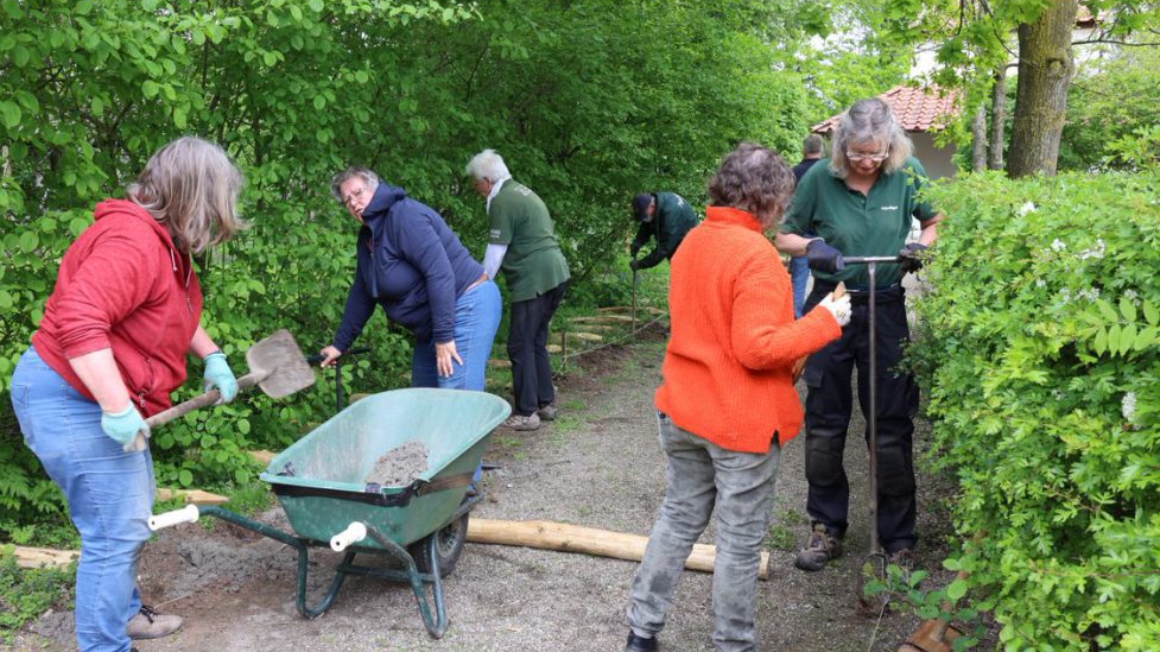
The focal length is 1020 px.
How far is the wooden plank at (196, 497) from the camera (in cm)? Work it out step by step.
Endpoints: (156, 492), (229, 499)
True size ≈ 37.2 cm
Size in the image = sqrt((229 - 156)^2 + (499 - 492)^2) = 73 px
Depth = focal length * true size / size in the image = 1020 * 37.2 / 73 = 519.8 cm
